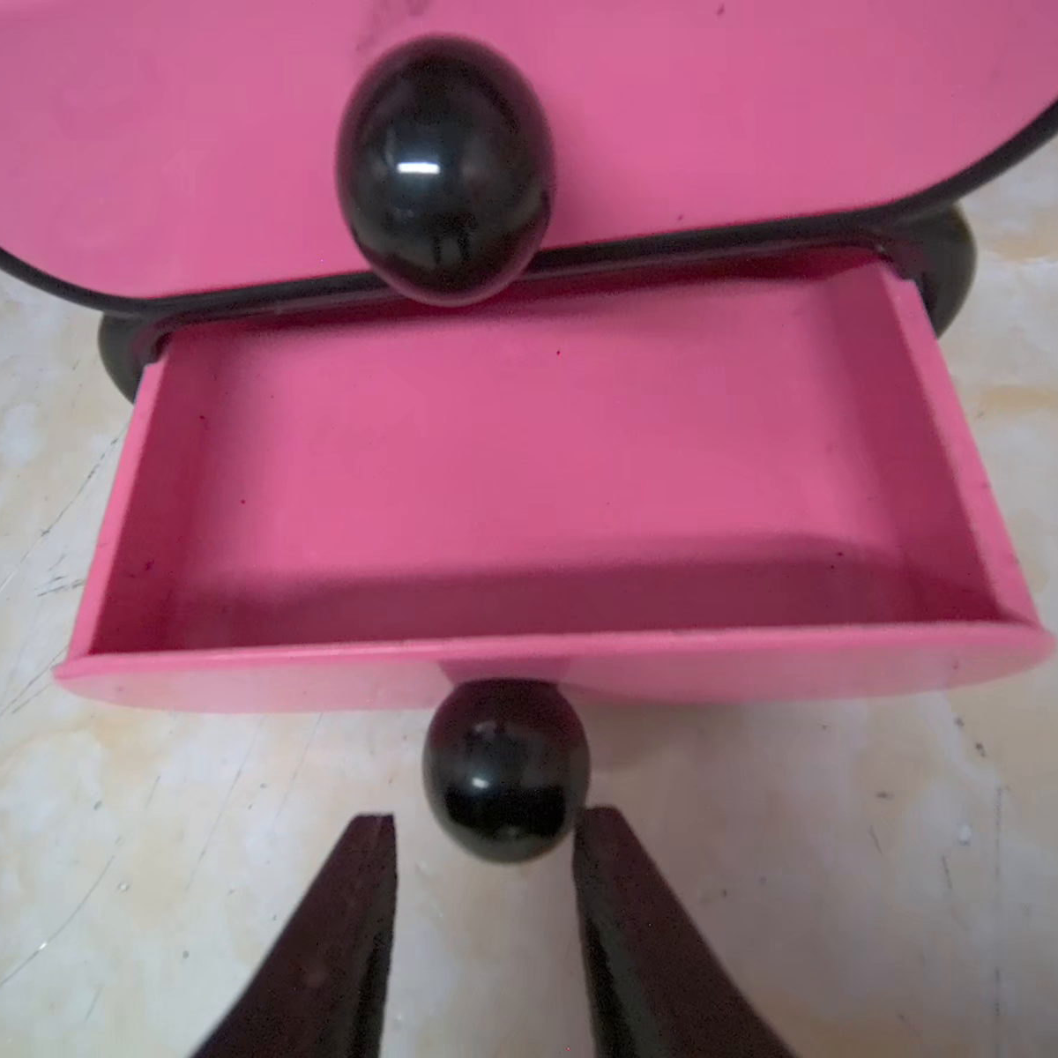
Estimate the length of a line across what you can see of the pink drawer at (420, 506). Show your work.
True span ≈ 17.8 cm
Endpoints: (101, 531), (979, 464)
Apparent span = √((979 − 101)² + (531 − 464)²) = 881 px
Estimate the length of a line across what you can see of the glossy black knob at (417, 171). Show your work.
True span ≈ 3.1 cm
Endpoints: (336, 171), (554, 171)
Apparent span = 554 − 336 = 218 px
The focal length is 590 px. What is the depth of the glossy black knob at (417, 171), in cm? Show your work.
Depth = focal length × true span / apparent span = 590 × 3.1 / 218 = 8.4 cm
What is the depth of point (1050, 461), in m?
0.151
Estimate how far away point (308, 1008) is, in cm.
6.1
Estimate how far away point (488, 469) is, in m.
0.152
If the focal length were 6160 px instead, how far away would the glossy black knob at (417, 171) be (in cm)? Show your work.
Depth = focal length × true span / apparent span = 6160 × 3.1 / 218 = 87.6 cm
